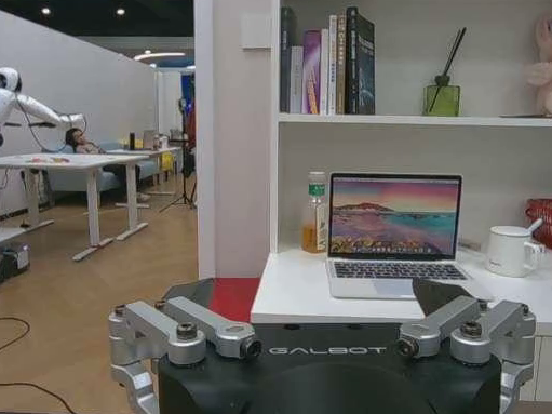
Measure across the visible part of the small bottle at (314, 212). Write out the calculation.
True size ≈ 19.3 cm
Opposite edges: (314, 172), (314, 252)
Size in pixels = 252 - 172 = 80 px
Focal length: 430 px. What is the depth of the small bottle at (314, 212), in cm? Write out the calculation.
Distance from the camera = focal length * true size / size in pixels = 430 * 19.3 / 80 = 103.7 cm
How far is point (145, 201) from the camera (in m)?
5.418
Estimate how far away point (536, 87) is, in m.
1.152
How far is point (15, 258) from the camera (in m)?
2.810
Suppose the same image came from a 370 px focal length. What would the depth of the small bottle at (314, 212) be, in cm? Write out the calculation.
Distance from the camera = focal length * true size / size in pixels = 370 * 19.3 / 80 = 89.3 cm
